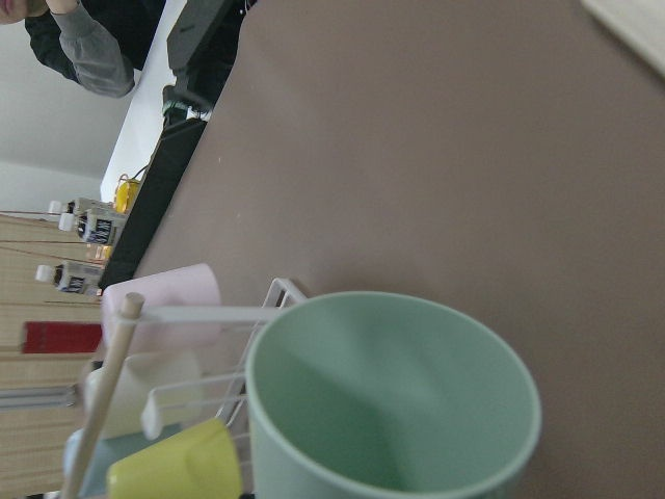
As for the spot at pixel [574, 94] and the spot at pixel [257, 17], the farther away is the spot at pixel [257, 17].
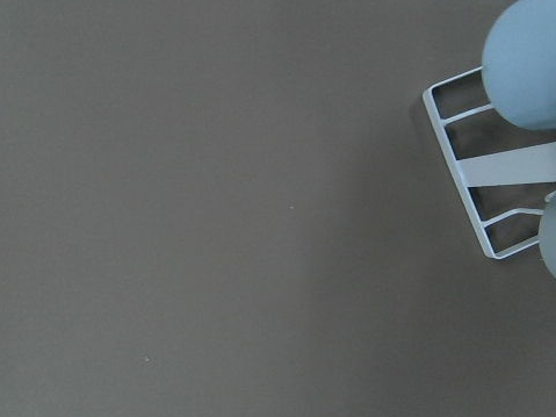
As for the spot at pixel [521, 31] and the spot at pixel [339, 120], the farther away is the spot at pixel [339, 120].
